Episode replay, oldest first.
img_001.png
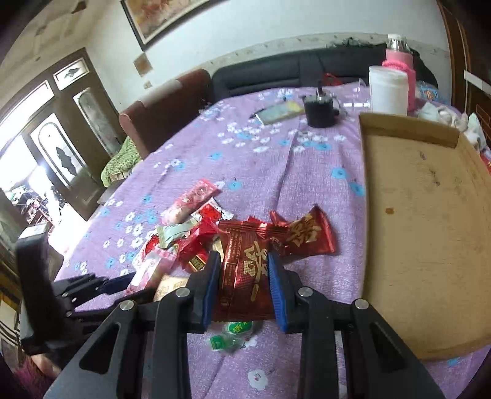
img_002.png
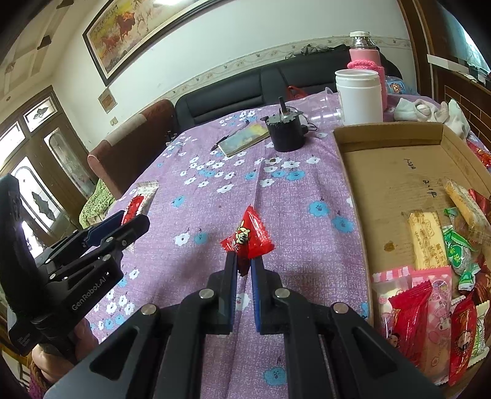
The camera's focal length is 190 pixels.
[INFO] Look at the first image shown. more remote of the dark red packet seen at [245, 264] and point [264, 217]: point [264, 217]
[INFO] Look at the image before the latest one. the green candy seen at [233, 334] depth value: 127 millimeters
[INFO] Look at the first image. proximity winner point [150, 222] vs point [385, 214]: point [385, 214]
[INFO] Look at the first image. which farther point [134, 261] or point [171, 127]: point [171, 127]
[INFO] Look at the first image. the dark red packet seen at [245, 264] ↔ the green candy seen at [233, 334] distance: 71 millimeters
